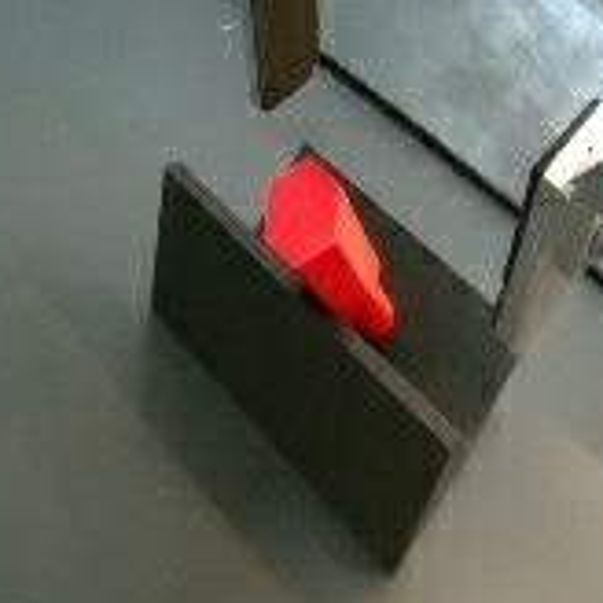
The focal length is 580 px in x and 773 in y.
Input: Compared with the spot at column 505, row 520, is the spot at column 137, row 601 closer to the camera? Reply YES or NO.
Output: YES
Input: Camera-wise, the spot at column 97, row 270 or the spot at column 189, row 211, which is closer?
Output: The spot at column 189, row 211 sits closer.
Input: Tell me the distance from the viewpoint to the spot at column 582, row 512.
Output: Looks like 22.4 centimetres.
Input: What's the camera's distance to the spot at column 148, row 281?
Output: The depth is 24.1 centimetres.
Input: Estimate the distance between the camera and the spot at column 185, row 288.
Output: About 21.3 centimetres from the camera.
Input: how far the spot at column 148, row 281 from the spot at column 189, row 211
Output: Estimated: 5.0 centimetres.
